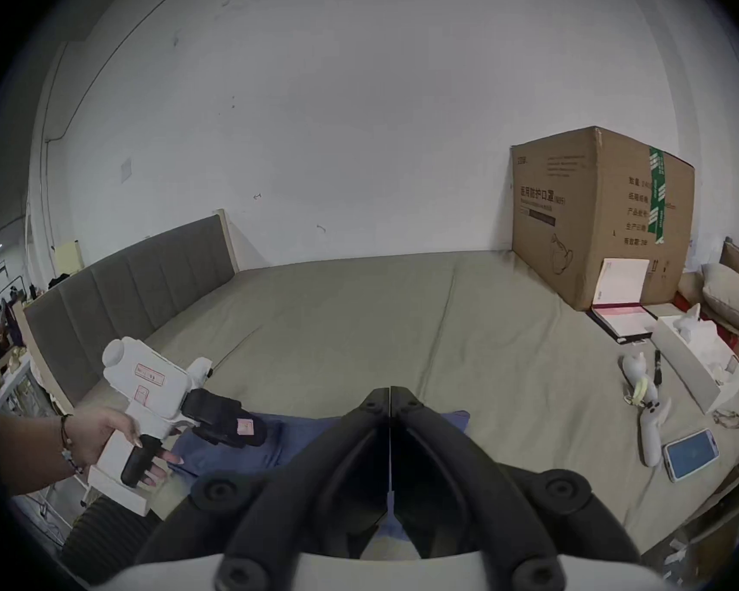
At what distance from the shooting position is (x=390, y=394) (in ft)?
0.337

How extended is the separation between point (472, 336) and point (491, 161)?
844mm

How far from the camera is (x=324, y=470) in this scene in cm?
5.6

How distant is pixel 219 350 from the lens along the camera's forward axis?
58.5 centimetres

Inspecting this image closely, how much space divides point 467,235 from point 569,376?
0.847m

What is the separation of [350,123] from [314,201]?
0.411m

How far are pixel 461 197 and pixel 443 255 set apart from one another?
0.283 m

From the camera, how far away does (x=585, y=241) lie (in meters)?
0.459

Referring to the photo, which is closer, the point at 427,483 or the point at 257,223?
the point at 427,483

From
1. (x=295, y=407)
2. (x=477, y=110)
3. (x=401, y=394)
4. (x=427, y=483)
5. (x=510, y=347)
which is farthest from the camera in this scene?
(x=477, y=110)

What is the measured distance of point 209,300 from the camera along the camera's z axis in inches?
37.61

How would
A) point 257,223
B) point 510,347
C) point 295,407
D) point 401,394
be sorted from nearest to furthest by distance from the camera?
1. point 401,394
2. point 295,407
3. point 510,347
4. point 257,223

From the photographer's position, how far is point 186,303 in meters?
0.937

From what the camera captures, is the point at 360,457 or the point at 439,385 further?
the point at 439,385

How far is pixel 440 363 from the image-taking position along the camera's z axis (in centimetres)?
45.0

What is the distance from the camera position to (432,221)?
106.2 centimetres

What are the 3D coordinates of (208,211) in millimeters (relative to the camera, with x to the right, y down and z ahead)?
(-975, -496, 1221)

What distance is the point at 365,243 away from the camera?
1161 millimetres

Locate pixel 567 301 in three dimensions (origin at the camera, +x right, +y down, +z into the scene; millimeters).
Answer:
(578, 22, 563)

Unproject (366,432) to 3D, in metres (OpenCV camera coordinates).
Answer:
(-0.002, 0.048, 0.077)

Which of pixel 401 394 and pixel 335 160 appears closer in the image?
pixel 401 394

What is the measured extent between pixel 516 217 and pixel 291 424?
1127mm

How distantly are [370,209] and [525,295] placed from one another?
2.496ft
